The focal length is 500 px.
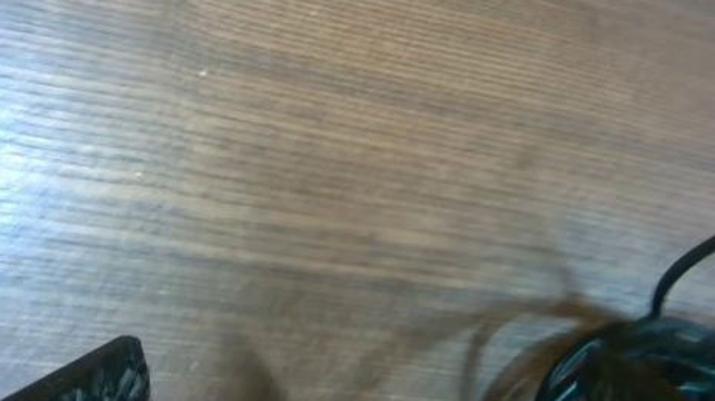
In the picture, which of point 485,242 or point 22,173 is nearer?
point 22,173

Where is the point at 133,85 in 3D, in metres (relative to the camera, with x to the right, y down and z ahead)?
(-0.061, -0.032, 0.138)

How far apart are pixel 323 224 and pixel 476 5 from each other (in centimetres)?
8.8

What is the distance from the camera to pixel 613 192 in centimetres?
16.2

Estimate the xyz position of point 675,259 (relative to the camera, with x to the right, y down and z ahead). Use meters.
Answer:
(0.106, 0.020, 0.163)

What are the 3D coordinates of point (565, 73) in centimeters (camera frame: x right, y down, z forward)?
(7.0, -4.3, 16.5)

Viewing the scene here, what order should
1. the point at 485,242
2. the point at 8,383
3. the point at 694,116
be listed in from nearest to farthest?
1. the point at 8,383
2. the point at 485,242
3. the point at 694,116

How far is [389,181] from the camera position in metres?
0.148

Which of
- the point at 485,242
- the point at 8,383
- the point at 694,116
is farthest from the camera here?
the point at 694,116

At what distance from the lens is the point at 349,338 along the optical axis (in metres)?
0.140

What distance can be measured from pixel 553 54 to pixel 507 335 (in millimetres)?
93

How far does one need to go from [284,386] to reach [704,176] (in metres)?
0.156

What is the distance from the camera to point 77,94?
13.5cm

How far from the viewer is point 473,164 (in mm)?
154

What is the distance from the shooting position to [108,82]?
0.137 m

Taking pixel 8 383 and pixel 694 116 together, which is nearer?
pixel 8 383

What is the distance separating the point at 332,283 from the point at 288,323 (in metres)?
0.016

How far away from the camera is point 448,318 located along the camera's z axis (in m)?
0.146

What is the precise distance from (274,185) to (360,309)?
0.139 feet

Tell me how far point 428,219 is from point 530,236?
34mm

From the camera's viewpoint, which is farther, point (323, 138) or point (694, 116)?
point (694, 116)

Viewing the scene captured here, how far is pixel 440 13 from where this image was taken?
6.26 inches

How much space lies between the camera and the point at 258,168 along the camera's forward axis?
14.1 cm
